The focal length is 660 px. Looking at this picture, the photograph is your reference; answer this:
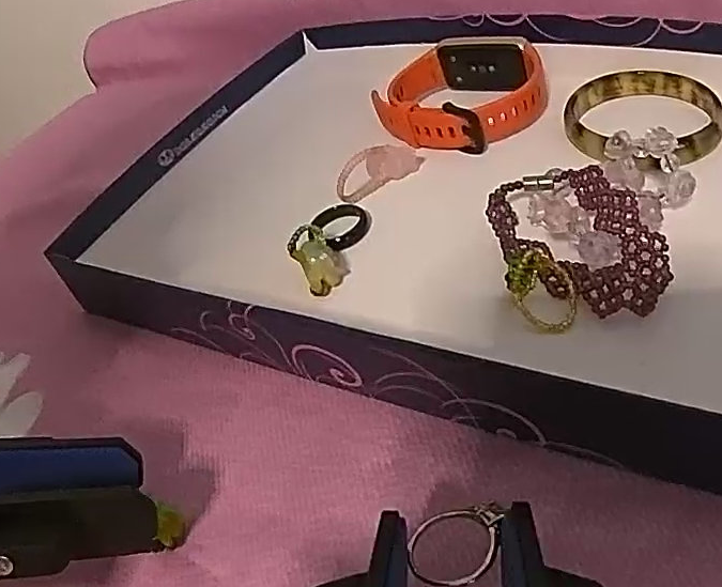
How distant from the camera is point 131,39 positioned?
52.1 cm

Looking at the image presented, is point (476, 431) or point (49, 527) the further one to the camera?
point (476, 431)

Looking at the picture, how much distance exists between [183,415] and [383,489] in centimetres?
7.4

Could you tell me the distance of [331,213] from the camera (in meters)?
0.24

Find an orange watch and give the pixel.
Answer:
(469, 93)

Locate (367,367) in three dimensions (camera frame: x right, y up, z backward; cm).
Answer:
(0.2, -1.8, -16.1)

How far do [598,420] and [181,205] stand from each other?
0.20m

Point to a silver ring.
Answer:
[451,545]

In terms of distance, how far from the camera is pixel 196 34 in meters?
0.47

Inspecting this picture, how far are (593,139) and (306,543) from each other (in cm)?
16.2

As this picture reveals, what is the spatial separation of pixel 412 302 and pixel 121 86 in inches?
17.29

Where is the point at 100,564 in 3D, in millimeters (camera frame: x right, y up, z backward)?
(-76, -73, -163)

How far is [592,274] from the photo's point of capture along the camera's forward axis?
0.565 ft

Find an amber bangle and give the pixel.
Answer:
(645,117)

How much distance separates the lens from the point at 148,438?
193 millimetres

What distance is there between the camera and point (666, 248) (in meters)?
0.16

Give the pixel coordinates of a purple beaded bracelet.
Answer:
(596, 249)

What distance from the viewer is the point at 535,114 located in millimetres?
246

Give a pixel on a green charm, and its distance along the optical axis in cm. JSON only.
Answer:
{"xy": [320, 262], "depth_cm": 20.7}

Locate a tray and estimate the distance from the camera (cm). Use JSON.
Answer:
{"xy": [446, 377], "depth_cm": 14.6}

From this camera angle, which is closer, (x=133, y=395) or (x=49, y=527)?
(x=49, y=527)

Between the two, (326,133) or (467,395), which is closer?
(467,395)

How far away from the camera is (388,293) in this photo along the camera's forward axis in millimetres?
203
